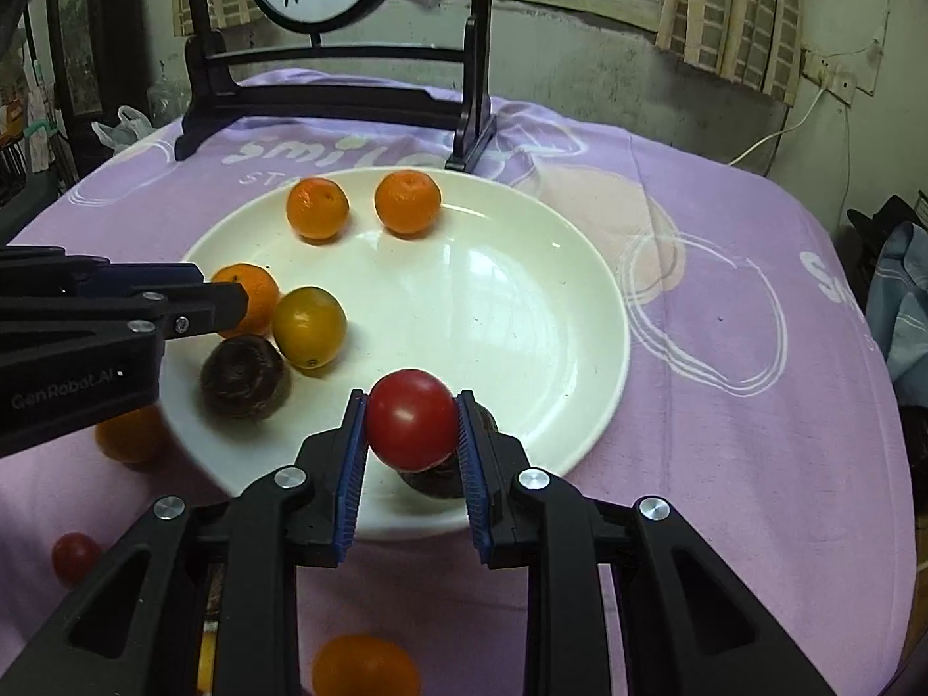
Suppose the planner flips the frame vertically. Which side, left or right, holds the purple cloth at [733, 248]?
right
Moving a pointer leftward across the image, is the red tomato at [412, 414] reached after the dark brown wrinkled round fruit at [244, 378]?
no
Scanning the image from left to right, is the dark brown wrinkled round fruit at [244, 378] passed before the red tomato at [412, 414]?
yes
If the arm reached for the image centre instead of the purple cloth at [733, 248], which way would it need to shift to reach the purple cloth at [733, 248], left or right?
right
